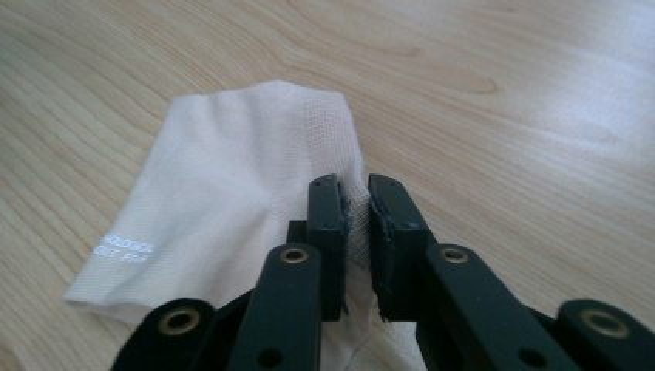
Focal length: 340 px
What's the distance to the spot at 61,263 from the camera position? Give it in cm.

Around 11.8 cm

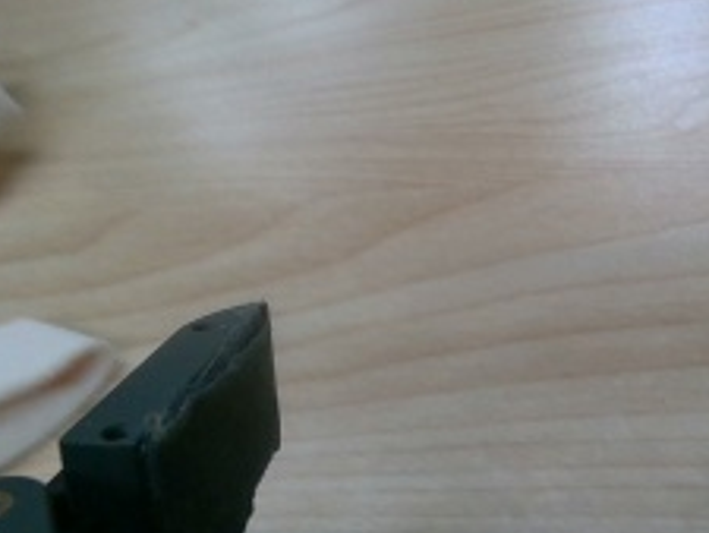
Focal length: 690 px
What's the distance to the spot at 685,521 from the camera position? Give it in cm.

Around 10.2 cm

